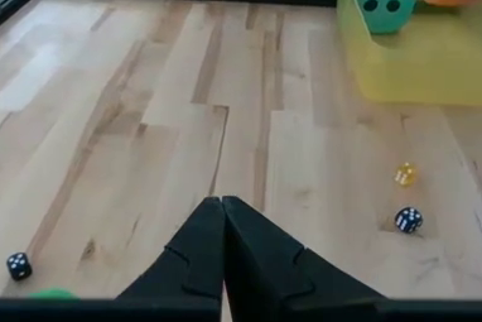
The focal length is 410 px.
Sliding the tray at [446, 53] straight sideways out of the frame, which way is the longer trip, right or left? Format: JSON
Answer: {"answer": "left"}
To bring the tray at [446, 53] to the middle of the view, should the image content be dragged left or right? Format: JSON
Answer: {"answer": "left"}
